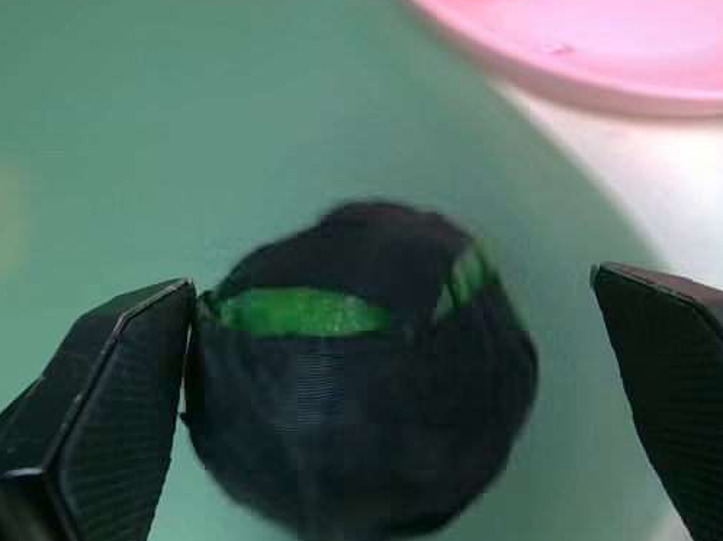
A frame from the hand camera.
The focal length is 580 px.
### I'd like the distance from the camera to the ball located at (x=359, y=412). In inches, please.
3.0 in.

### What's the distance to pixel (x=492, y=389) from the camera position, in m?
0.089 m.

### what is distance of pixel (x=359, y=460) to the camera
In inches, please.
3.0 in.

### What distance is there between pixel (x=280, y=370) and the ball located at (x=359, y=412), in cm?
1.2 cm.

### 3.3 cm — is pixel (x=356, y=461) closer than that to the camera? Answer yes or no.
No.

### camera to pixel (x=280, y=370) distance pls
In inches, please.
3.1 in.

